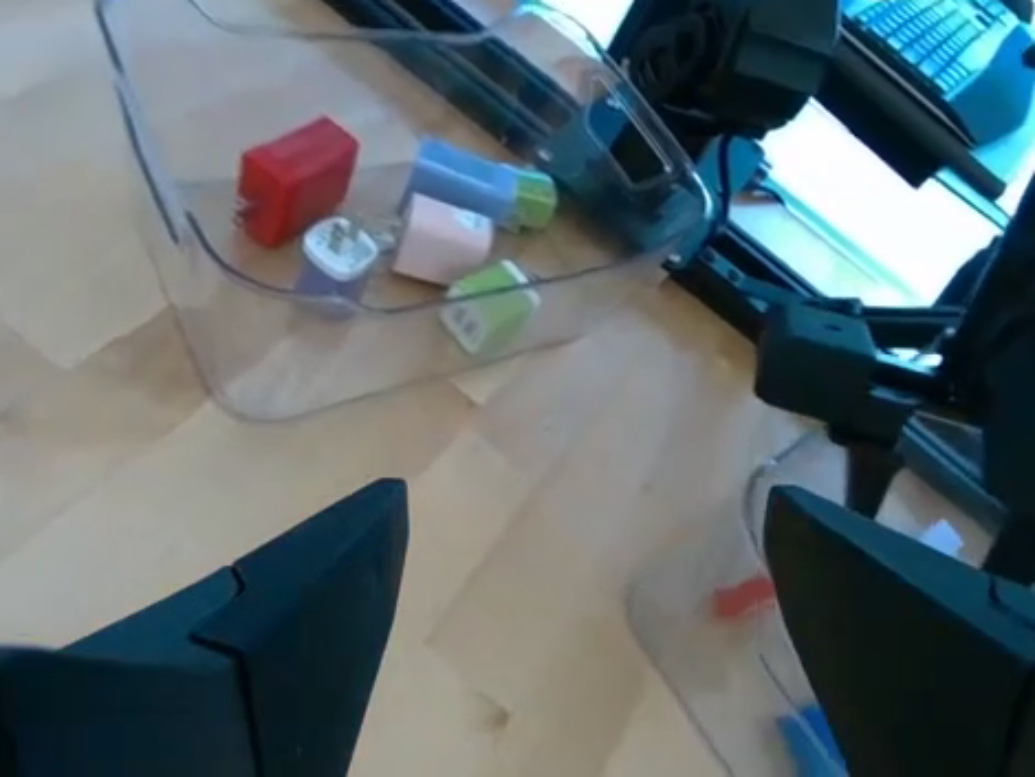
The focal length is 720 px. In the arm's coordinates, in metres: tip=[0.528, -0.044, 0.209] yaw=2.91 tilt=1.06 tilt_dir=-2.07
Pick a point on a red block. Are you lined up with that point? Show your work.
Red block: at (296, 177)
Going straight down, the gripper lands at: (302, 748)
Offset right in the image ≈ -0.057 m
Offset up in the image ≈ 0.235 m
Image right, in the arm's axes = (cos(yaw), sin(yaw)) = (cos(2.91), sin(2.91)) = (-0.973, 0.230)
Image up, in the arm's axes = (-sin(yaw), cos(yaw)) = (-0.230, -0.973)
Move = offset right × image right + offset up × image up = -0.057 × (-0.973, 0.230) + 0.235 × (-0.230, -0.973) = (0.001, -0.242) m
Target = tip + move = (0.528, -0.044) + (0.001, -0.242) = (0.529, -0.286) m
Length of the move = √(0.001² + (-0.242)²) = 0.242 m
Lined up (within 0.02 m)? 0.242 ≥ 0.02, so no
